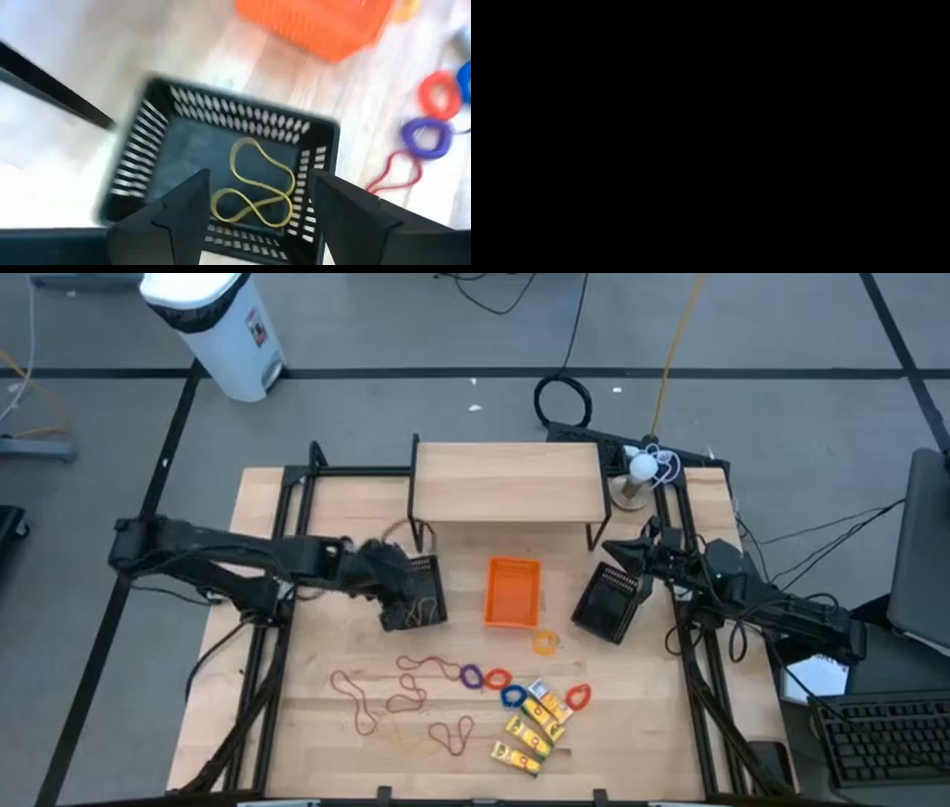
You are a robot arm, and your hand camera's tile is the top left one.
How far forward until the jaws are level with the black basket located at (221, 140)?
Around 4.7 in to go.
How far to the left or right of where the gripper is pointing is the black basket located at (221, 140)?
Best guess: 1.0 in left.
